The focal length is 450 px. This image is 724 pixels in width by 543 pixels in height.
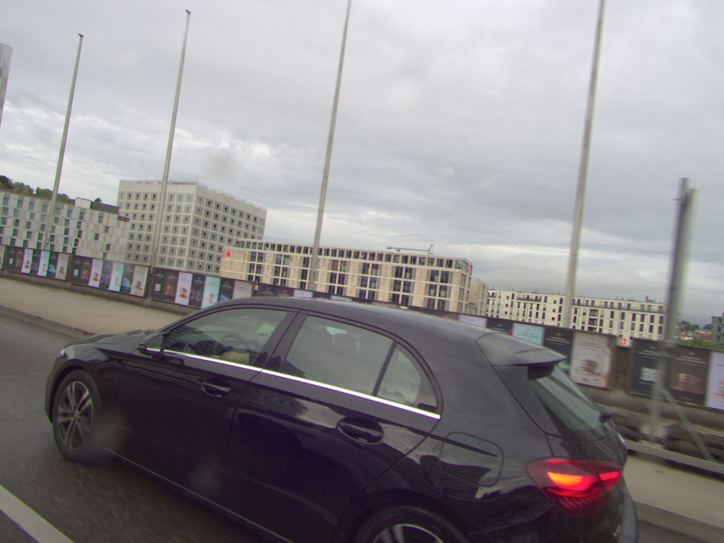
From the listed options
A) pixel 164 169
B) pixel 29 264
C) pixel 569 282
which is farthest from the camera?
pixel 29 264

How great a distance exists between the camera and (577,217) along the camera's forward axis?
8481 millimetres

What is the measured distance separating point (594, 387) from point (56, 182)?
18.1 meters

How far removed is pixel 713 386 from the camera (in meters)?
7.01

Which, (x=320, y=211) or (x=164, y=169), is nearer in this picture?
(x=320, y=211)

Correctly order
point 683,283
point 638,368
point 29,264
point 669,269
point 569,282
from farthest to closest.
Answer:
1. point 29,264
2. point 569,282
3. point 638,368
4. point 669,269
5. point 683,283

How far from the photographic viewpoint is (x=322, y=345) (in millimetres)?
4026

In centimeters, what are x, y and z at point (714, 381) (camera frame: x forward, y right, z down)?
(700, 547, 164)

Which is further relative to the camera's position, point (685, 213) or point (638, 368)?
point (638, 368)

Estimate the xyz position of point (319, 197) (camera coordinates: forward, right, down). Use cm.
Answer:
(1094, -104, -175)

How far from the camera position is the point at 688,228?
211 inches

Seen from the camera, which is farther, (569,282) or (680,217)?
(569,282)

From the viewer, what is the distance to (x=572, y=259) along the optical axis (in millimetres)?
8461

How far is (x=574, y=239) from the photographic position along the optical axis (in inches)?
333

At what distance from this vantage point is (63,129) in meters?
16.2

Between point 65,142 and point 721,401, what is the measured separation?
20077 millimetres

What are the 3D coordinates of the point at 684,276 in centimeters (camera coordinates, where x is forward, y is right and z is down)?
(451, 321, 5)

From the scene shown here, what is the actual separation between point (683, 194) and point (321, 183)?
7.60m

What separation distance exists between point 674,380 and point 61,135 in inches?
768

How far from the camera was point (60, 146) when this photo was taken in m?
16.3

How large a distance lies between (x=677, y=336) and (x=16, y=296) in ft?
48.4

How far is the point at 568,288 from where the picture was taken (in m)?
8.43

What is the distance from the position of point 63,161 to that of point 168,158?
571cm
